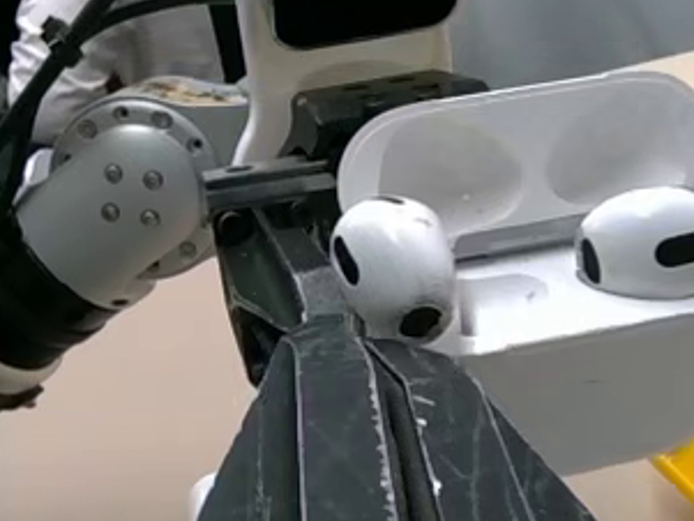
Pixel x=685, y=314 is less than 7 in from camera, true?
1. No 2. Yes
Answer:
2. Yes
Of pixel x=529, y=252 and pixel x=360, y=383, which has the smaller depth?
1. pixel x=360, y=383 2. pixel x=529, y=252
Answer:
1. pixel x=360, y=383
Looking at this photo, what's the depth of pixel x=381, y=476?
1. 1.3 in 2. 0.3 in 3. 2.6 in 4. 0.7 in
Answer:
3. 2.6 in
Camera distance of pixel x=300, y=510?
1. 1.3 in 2. 2.6 in 3. 5.0 in
Answer:
2. 2.6 in
Could you tell me how far apart pixel x=529, y=252 and pixel x=381, y=476 really are?
1. 1.6 in 2. 2.8 in
Answer:
2. 2.8 in
Along the viewing direction, how far away is pixel x=471, y=321?
1. 3.3 in 2. 4.7 in 3. 6.9 in
Answer:
2. 4.7 in
Estimate the camera's range to pixel x=662, y=413.
1. 3.0 in 2. 5.1 in
Answer:
2. 5.1 in
